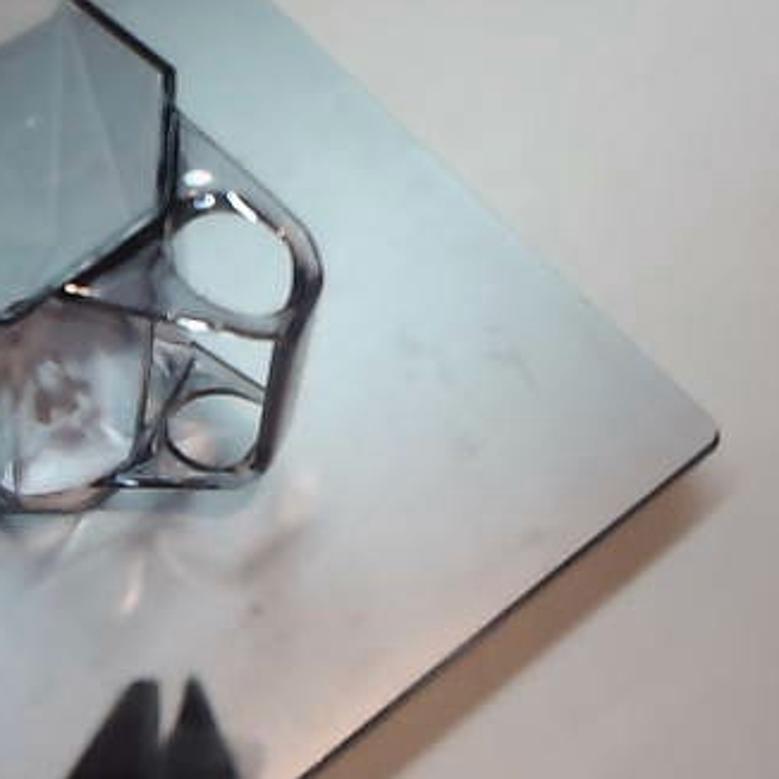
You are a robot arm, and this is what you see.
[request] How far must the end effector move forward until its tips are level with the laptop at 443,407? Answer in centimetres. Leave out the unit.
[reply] 16.1
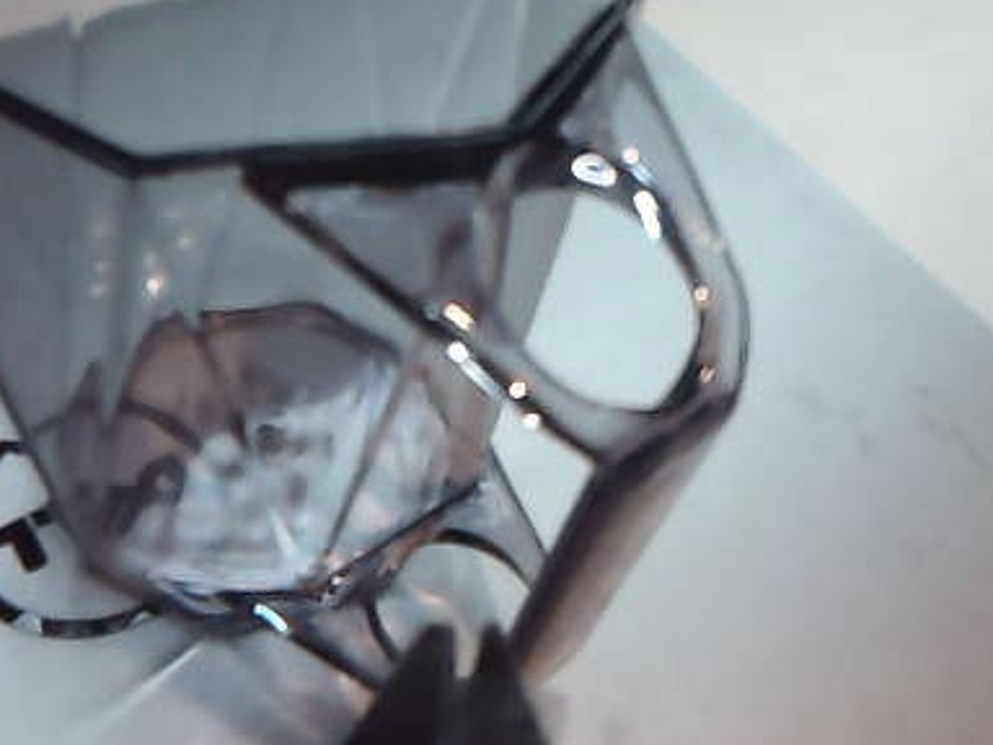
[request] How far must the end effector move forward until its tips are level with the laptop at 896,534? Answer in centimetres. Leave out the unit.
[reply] 8.6
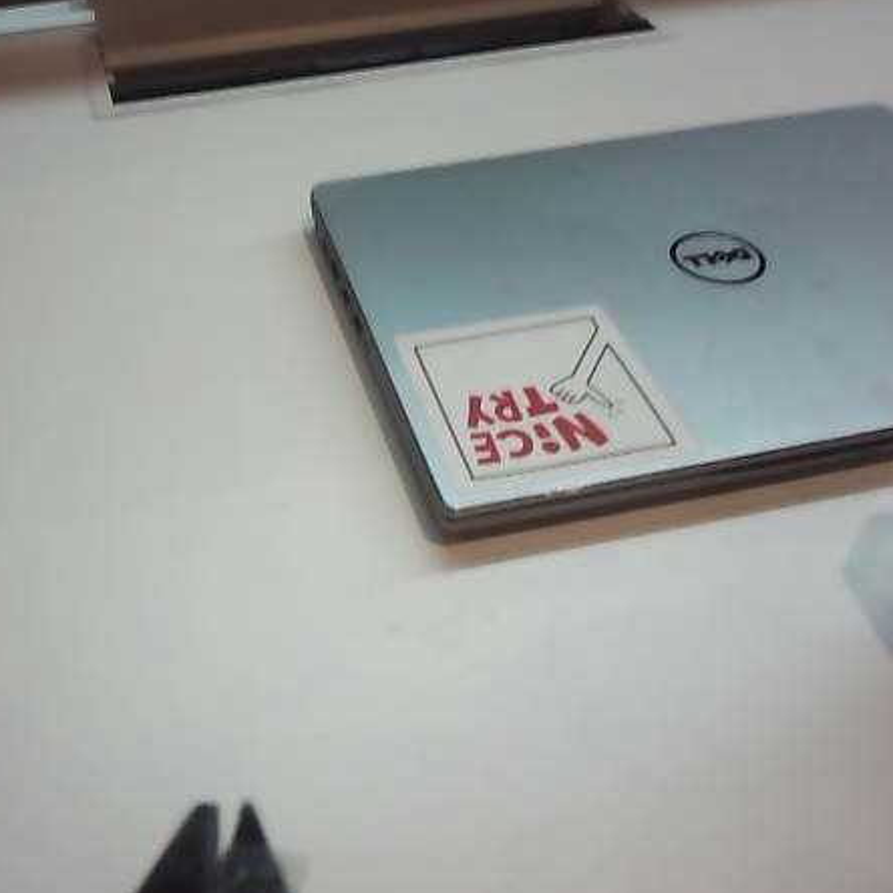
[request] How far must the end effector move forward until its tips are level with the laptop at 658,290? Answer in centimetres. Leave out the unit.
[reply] 31.7
